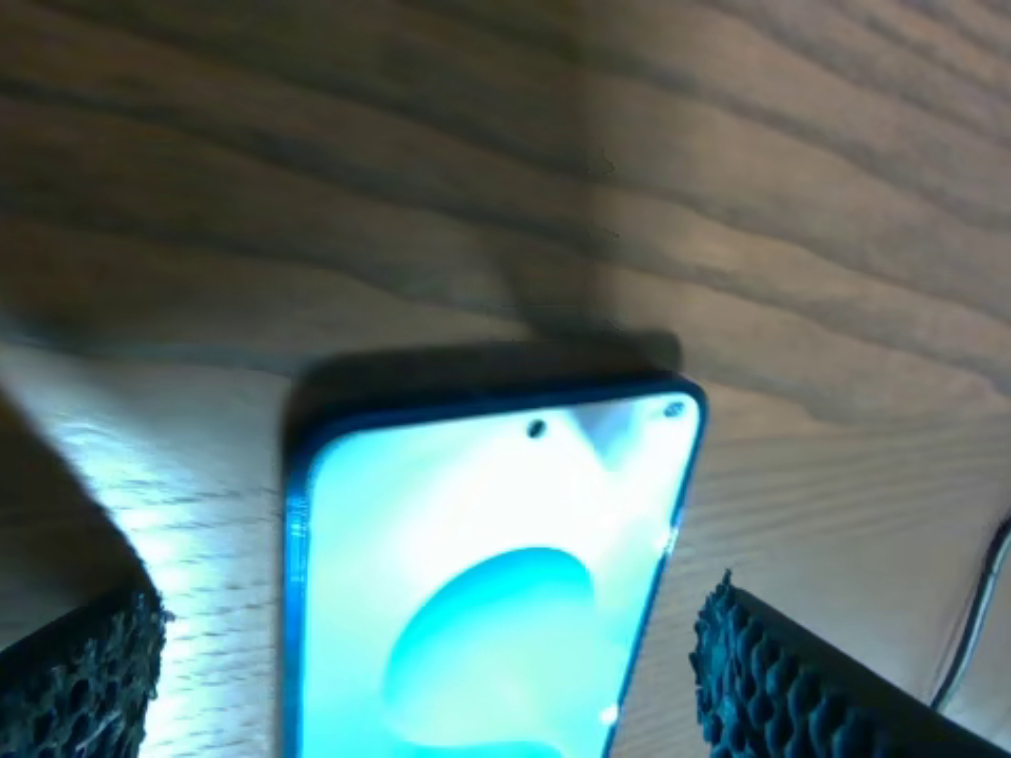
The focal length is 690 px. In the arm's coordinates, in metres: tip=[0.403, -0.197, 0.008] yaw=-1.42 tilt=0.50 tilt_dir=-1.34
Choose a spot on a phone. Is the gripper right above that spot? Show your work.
Phone: pixel (483, 512)
Going straight down, the gripper lands at: (391, 576)
Offset right in the image ~ 0.015 m
Offset up in the image ~ 0.007 m
Image right, in the arm's axes = (cos(yaw), sin(yaw)) = (cos(-1.42), sin(-1.42)) = (0.150, -0.989)
Image up, in the arm's axes = (-sin(yaw), cos(yaw)) = (0.989, 0.150)
Move = offset right * image right + offset up * image up = 0.015 * (0.150, -0.989) + 0.007 * (0.989, 0.150) = (0.009, -0.014) m
Goal = tip + move = (0.403, -0.197) + (0.009, -0.014) = (0.412, -0.211) m
Distance to move = sqrt(0.009**2 + (-0.014)**2) = 0.017 m
Lined up (within 0.02 m)? 0.017 < 0.02, so yes
